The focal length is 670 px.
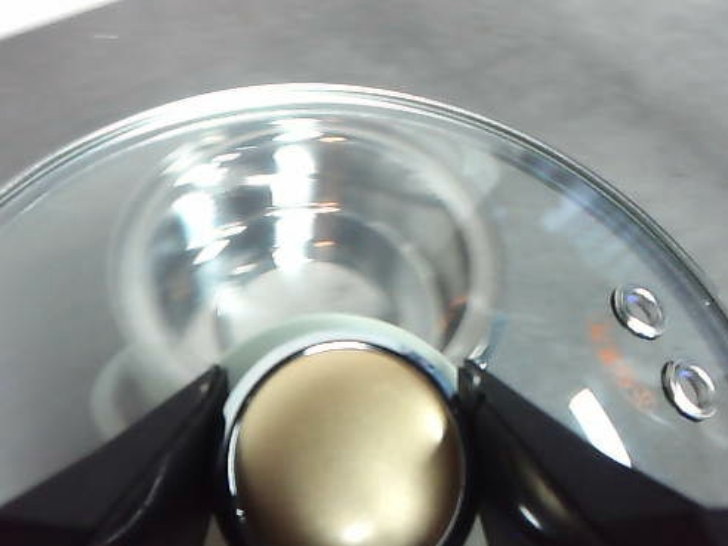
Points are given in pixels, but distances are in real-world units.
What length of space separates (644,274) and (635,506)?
0.128 metres

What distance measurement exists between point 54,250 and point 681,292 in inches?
6.85

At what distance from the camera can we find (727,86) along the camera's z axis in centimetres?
73.4

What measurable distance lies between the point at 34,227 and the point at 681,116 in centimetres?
68.7

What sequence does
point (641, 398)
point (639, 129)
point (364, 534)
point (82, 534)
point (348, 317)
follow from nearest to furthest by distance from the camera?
point (82, 534), point (364, 534), point (348, 317), point (641, 398), point (639, 129)

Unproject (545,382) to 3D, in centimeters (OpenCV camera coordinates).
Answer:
(5.1, 3.1, 19.2)

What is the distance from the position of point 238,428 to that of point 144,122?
0.343 ft

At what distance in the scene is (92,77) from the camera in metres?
0.673

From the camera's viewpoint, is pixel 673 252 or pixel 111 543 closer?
pixel 111 543

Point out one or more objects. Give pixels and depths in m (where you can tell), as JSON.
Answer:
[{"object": "lid", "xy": [568, 278]}, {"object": "knob", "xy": [346, 462], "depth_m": 0.104}]

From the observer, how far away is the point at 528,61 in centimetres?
73.1

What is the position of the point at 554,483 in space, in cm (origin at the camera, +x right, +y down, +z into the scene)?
(2.4, 2.7, 8.8)

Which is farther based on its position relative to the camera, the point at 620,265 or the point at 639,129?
the point at 639,129

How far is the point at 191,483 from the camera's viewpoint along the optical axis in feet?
0.346

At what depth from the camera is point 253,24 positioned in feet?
2.412

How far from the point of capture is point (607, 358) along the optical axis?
0.627 ft

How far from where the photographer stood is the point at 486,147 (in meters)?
0.203

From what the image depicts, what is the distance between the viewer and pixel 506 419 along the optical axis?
0.105 meters
